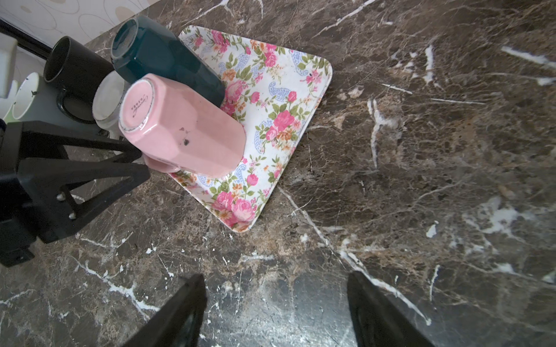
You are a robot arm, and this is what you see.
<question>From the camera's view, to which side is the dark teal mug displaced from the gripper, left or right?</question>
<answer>left</answer>
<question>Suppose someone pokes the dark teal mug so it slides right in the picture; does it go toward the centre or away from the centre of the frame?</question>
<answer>toward the centre</answer>
